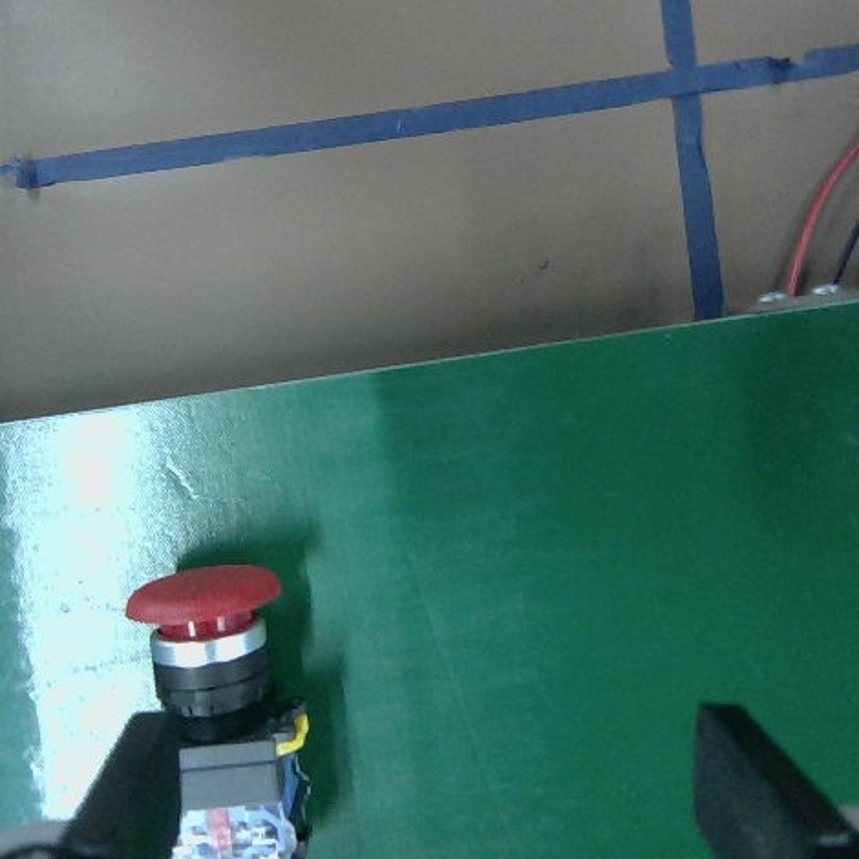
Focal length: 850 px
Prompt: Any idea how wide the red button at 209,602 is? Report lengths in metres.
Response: ~0.019 m

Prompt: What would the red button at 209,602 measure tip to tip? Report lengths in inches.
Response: ~1.6 in

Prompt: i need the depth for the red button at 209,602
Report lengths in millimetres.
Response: ~221 mm

